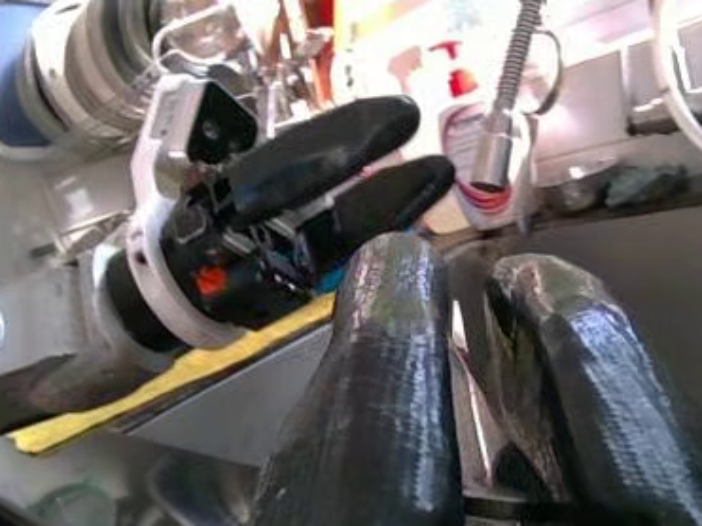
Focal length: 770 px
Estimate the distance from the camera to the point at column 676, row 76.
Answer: roughly 52.9 cm
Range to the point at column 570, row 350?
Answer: roughly 6.8 cm
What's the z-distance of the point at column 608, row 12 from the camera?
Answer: roughly 64.5 cm
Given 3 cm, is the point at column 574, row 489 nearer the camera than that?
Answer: no
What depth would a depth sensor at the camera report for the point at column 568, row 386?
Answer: roughly 6.5 cm
